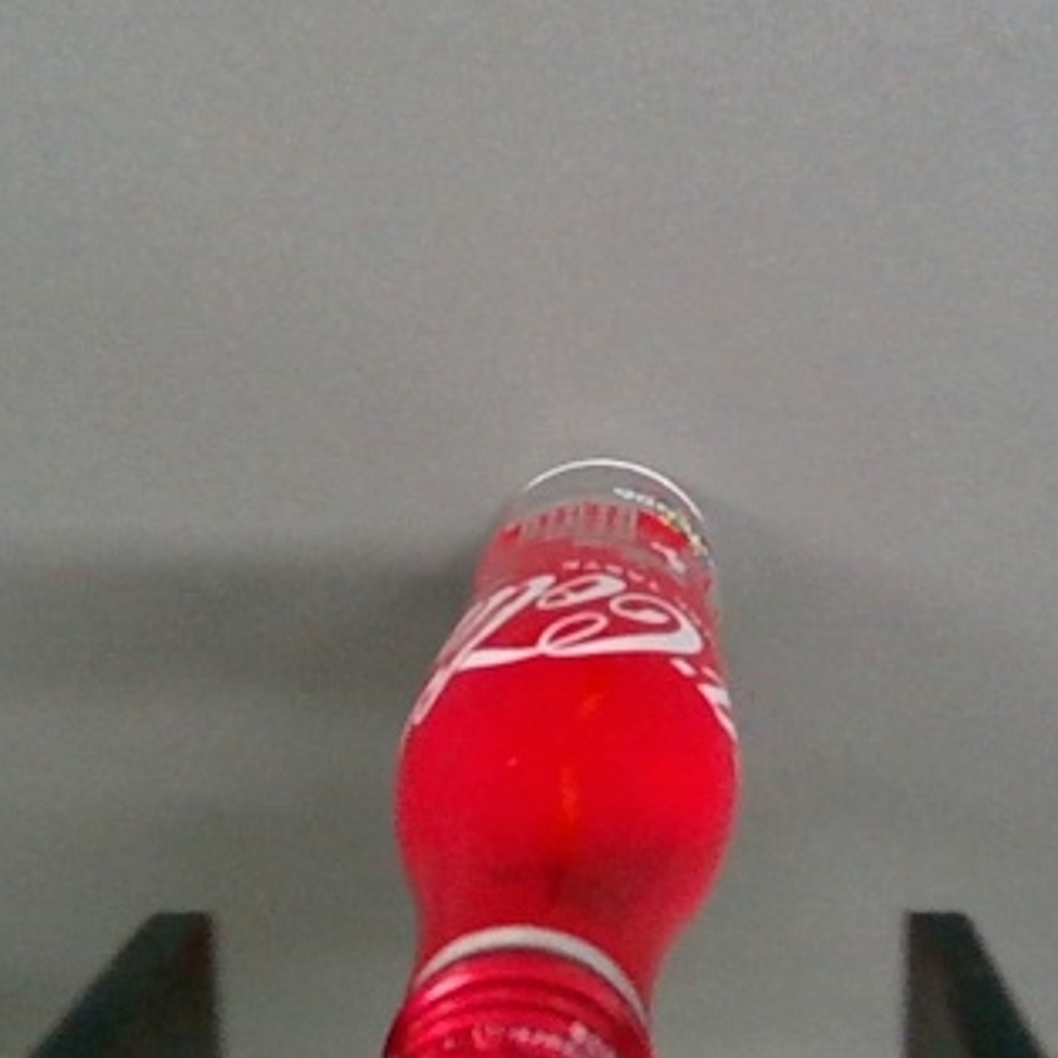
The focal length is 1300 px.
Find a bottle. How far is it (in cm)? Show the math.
Pixel: (567, 746)
Edge pixels: (401, 857), (710, 884)
Apparent size = √((710 − 401)² + (884 − 857)²) = 310 px
Real size ≈ 4.2 cm
Distance = focal length × real size / apparent size = 1300 × 4.2 / 310 = 17.6 cm
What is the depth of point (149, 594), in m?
0.305
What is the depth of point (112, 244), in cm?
28.4
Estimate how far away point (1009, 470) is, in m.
0.295
